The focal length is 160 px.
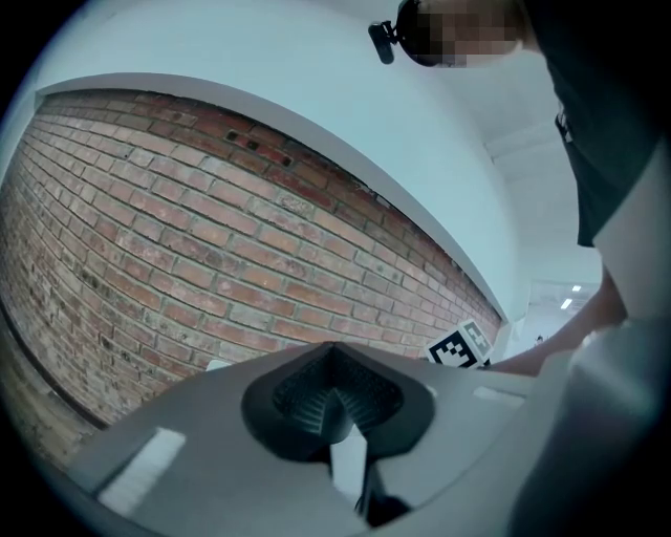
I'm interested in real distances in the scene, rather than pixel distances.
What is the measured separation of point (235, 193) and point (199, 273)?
230 mm

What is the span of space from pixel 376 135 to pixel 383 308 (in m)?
0.580

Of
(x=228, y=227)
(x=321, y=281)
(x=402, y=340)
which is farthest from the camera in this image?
(x=402, y=340)

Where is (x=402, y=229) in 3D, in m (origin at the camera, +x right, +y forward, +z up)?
(0.278, 0.601, 0.156)

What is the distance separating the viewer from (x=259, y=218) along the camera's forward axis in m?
0.395

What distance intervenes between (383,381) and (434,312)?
33.28 inches

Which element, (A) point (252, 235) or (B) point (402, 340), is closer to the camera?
(A) point (252, 235)

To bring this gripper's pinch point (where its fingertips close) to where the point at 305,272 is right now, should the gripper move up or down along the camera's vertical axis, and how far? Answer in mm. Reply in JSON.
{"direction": "up", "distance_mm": 40}

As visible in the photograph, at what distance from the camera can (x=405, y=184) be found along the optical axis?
41.9cm

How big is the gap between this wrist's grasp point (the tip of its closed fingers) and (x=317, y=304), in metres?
0.367

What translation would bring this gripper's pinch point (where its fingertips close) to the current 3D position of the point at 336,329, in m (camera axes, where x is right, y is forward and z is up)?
(0.001, 0.387, -0.150)

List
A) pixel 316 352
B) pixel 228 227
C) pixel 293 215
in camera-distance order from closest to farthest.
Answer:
pixel 316 352 → pixel 228 227 → pixel 293 215

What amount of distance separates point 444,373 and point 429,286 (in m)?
0.754

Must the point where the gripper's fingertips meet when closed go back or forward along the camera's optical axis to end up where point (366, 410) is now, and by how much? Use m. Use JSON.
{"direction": "back", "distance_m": 0.040}

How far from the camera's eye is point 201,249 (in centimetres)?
33.6

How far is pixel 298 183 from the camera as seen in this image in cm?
43.3

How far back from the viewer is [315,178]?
0.452 m

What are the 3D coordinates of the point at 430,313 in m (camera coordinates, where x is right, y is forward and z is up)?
(0.485, 0.704, -0.228)

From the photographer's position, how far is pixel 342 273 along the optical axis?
50.0 cm

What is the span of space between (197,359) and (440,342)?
56.9 cm

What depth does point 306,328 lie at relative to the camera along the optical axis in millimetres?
456

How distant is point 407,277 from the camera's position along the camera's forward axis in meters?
0.622

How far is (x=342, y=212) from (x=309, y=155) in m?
0.214

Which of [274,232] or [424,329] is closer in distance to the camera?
[274,232]

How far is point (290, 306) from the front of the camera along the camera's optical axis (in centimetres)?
43.6

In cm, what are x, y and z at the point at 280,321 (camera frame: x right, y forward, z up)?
(-15.0, 42.4, -15.3)

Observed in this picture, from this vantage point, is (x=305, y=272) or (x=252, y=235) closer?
(x=252, y=235)
